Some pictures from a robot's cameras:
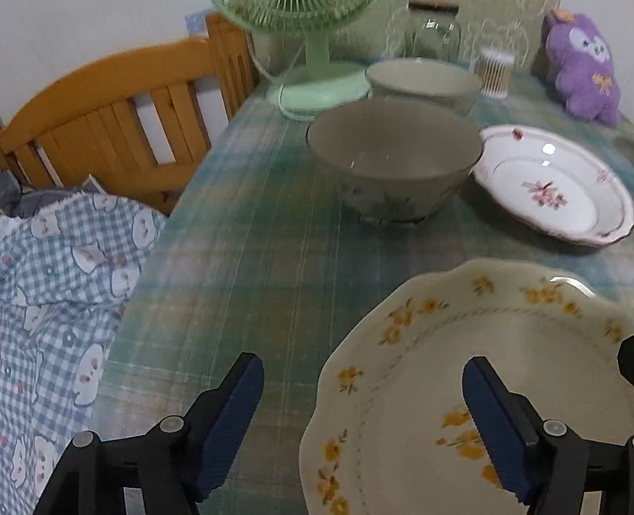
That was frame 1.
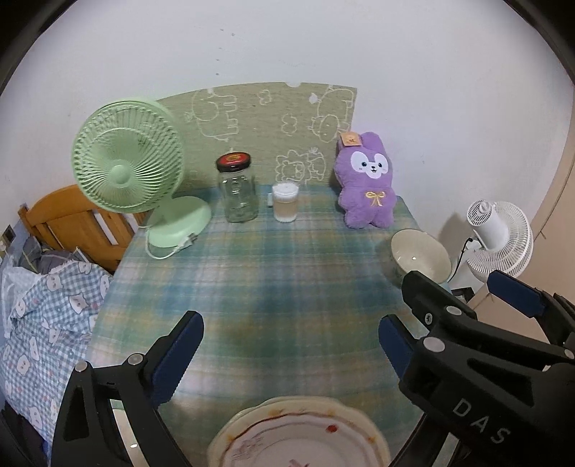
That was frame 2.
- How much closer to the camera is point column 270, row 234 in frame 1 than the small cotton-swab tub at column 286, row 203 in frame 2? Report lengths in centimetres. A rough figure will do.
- 18 cm
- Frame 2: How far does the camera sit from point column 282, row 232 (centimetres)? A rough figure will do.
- 45 cm
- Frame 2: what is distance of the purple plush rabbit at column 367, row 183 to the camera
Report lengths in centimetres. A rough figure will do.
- 42 cm
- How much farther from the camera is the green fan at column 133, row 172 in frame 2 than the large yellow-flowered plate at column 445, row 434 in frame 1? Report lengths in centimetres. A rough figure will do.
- 11 cm
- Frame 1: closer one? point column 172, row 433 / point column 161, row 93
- point column 172, row 433
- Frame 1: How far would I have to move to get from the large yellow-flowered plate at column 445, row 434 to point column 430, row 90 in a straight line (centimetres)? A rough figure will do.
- 35 cm
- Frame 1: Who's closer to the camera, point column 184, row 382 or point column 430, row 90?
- point column 184, row 382
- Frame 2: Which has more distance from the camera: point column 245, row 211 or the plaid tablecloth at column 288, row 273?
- point column 245, row 211
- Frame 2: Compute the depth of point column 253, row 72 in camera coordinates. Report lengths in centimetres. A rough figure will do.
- 34 cm
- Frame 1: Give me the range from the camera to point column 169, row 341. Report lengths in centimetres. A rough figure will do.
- 21 cm
